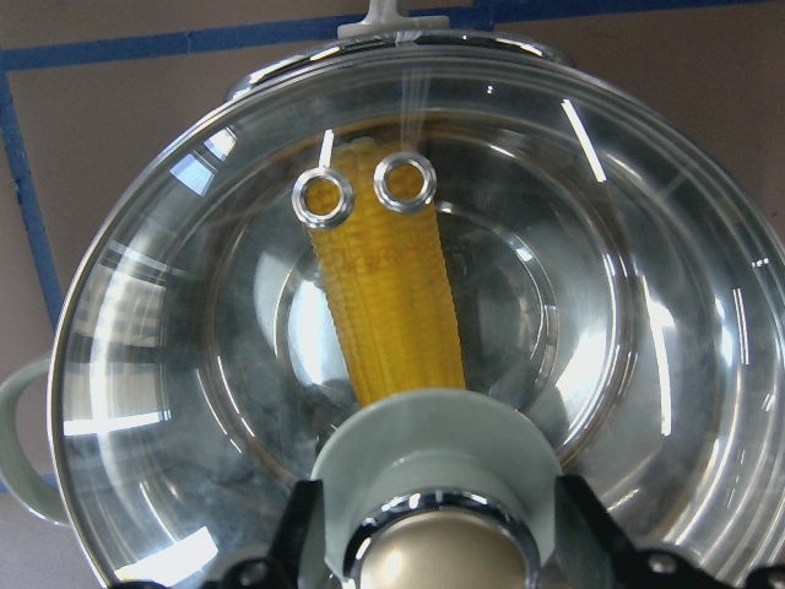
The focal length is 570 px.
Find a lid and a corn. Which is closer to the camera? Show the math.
Lid: pixel (615, 275), depth ≈ 23.3 cm
Corn: pixel (380, 260), depth ≈ 20.7 cm
Depths: 20.7 < 23.3
Answer: corn
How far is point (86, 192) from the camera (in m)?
0.29
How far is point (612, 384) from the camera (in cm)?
24.8
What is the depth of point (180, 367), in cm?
22.0
